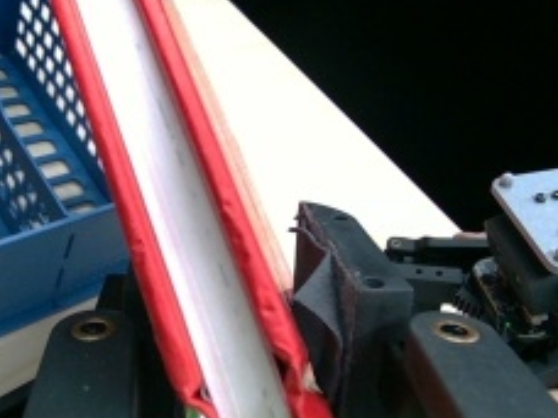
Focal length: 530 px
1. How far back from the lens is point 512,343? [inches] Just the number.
10.3
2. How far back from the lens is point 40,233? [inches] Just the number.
10.4
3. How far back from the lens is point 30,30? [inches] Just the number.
16.6
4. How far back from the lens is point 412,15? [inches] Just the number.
52.0
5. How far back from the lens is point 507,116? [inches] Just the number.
47.2
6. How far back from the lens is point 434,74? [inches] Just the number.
51.4
